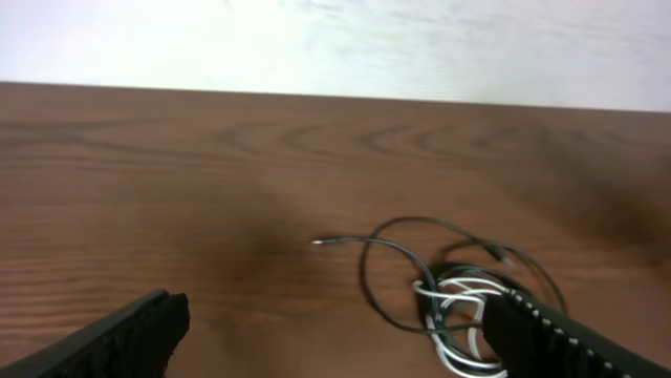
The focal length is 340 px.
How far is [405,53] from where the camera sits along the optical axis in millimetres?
516

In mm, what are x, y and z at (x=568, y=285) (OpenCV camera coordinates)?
(285, 118, 417)

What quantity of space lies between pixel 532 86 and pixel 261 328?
60.2 cm

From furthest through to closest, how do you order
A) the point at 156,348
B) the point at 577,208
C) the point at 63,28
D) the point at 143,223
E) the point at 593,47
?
1. the point at 593,47
2. the point at 577,208
3. the point at 63,28
4. the point at 143,223
5. the point at 156,348

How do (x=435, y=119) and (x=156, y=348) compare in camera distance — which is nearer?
(x=156, y=348)

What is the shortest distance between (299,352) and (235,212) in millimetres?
170

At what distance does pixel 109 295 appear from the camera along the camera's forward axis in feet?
1.044

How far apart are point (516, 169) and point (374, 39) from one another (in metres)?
0.296

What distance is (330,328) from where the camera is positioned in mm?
336

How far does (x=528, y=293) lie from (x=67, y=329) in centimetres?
47.0

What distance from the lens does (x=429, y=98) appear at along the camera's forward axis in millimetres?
595

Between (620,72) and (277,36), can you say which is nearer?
(277,36)

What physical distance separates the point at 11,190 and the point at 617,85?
3.131 ft

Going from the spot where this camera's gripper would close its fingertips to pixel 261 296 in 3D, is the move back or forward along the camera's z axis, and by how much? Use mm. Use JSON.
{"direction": "forward", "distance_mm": 248}

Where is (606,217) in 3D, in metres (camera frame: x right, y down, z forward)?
(0.400, 0.042, 0.503)

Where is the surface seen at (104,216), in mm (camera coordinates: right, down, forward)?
(-253, 30, 365)

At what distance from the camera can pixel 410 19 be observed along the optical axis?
0.475 meters

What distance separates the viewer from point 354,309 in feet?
1.156

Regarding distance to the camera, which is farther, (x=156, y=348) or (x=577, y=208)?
(x=577, y=208)

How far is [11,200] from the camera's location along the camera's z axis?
0.359 meters

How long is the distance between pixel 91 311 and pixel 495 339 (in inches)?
13.78

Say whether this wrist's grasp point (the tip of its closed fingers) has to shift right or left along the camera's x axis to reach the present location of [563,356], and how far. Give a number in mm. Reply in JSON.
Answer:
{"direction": "right", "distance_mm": 46}

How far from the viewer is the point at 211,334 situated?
1.030 feet

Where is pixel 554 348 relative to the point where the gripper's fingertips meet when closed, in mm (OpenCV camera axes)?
(46, -1, -25)

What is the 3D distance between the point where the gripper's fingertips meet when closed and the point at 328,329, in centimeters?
26.2

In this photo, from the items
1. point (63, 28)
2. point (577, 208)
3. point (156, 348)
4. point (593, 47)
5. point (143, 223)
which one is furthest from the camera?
point (593, 47)

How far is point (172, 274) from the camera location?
0.341 meters
